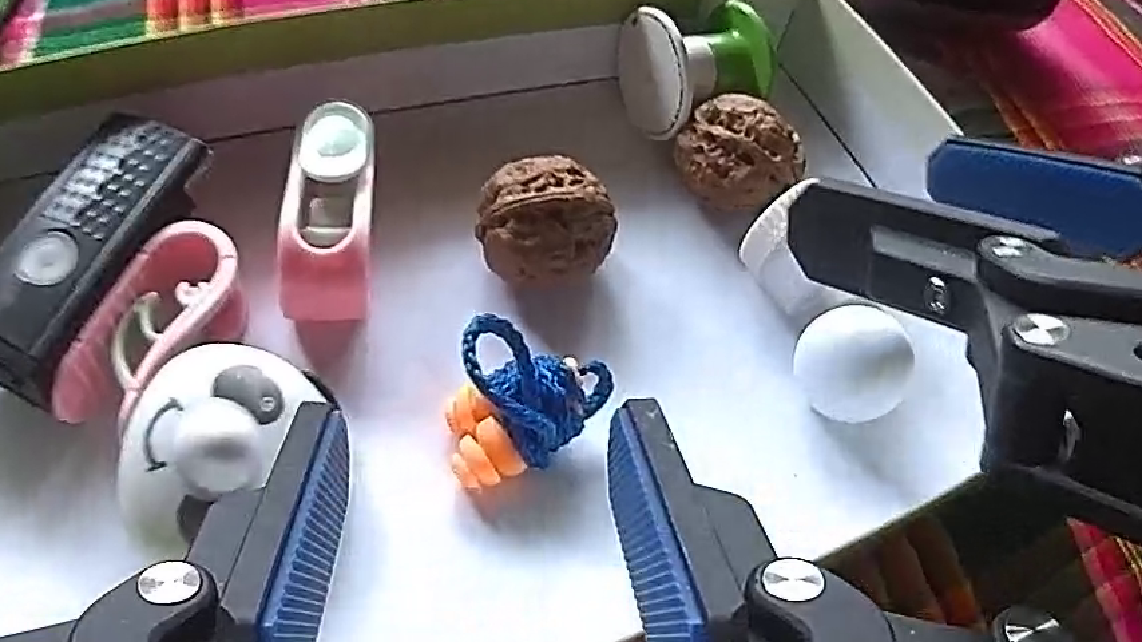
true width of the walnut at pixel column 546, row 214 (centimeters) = 3
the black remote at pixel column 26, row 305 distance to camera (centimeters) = 14
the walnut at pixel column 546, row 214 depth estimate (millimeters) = 166
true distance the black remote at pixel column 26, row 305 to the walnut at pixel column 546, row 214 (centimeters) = 10
